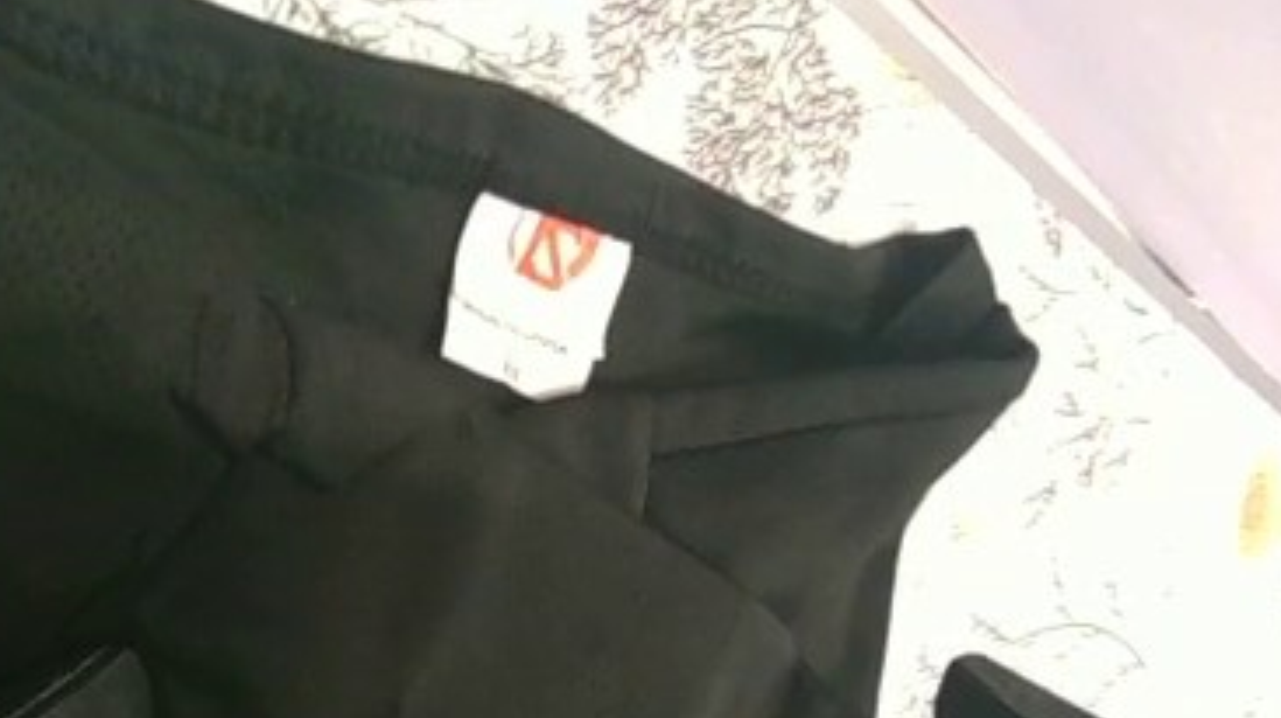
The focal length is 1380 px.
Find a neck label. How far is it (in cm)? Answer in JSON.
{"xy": [537, 292], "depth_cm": 18.4}
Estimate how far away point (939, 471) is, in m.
0.249
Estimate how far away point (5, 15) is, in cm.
12.7
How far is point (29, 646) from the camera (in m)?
0.142
